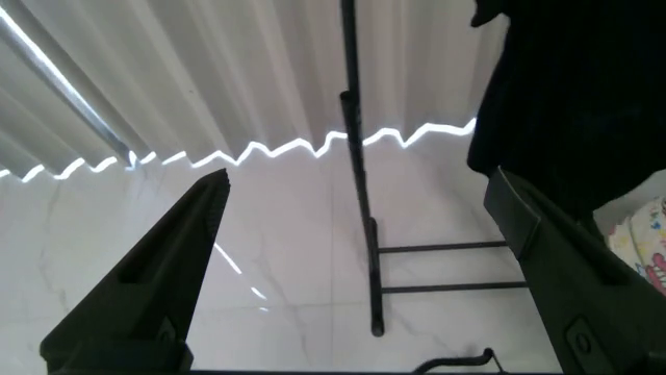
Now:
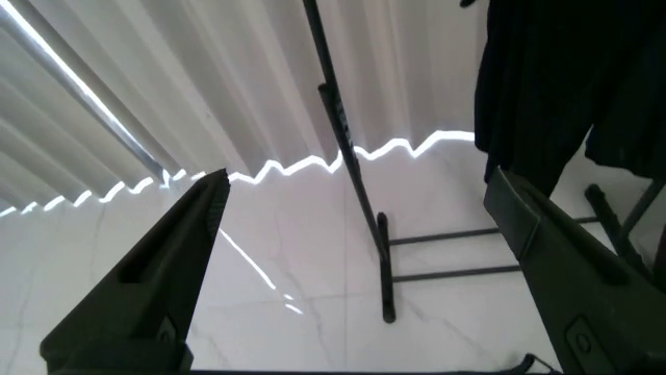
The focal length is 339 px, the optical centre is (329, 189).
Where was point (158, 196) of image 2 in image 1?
[123, 178]
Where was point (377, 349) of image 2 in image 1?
[364, 363]
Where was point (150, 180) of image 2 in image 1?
[114, 160]
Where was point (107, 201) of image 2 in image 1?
[63, 178]
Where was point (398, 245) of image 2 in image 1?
[387, 253]
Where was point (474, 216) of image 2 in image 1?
[463, 227]
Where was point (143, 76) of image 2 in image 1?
[115, 46]
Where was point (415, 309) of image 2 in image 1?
[405, 323]
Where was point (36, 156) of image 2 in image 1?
out of view
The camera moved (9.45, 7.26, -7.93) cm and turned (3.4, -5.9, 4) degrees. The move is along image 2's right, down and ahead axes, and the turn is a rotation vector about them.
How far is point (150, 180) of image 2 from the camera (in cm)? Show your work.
Match in image 1: (114, 160)
Lens distortion: small
Without the rotation = (114, 160) rotated by (-3.4, 5.9, -4) degrees = (160, 194)
Parallax in y = 194 − 180 = 14 px
Pixels from centre = 194 − 189 = 5 px
Depth = (focal length × move down − pixels from centre × move ahead) / parallax = (339 × 7.26 − 5 × (-7.93)) / 14 = (2461.14 − (-39.65)) / 14 = 2500.79 / 14 = 178.6 cm
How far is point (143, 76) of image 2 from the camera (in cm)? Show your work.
Match in image 1: (115, 46)
Lens distortion: small
Without the rotation = (115, 46) rotated by (-3.4, 5.9, -4) degrees = (157, 89)
Parallax in x = 157 − 143 = 14 px
Pixels from centre = 157 − 329 = -172 px
Depth = (focal length × move right − pixels from centre × move ahead) / parallax = (339 × 9.45 − (-172) × (-7.93)) / 14 = (3203.55 − 1363.96) / 14 = 1839.59 / 14 = 131.4 cm
